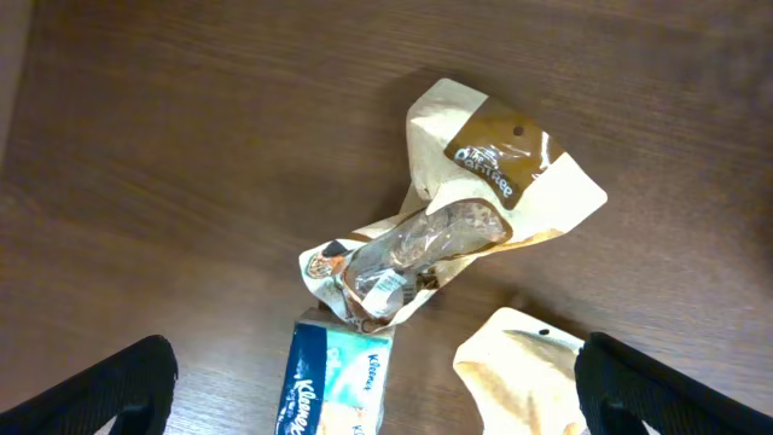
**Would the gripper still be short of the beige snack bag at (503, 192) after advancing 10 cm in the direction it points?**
Yes

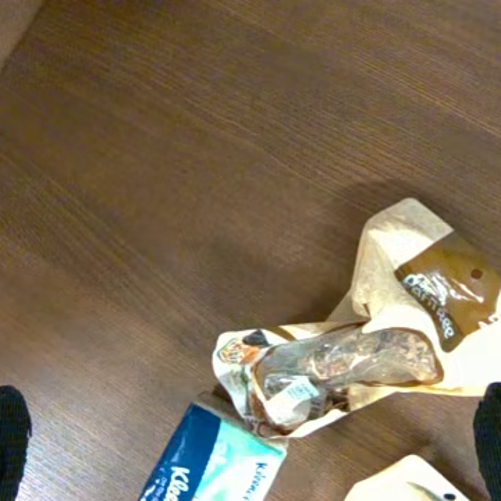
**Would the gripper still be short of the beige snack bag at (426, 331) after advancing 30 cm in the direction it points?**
No

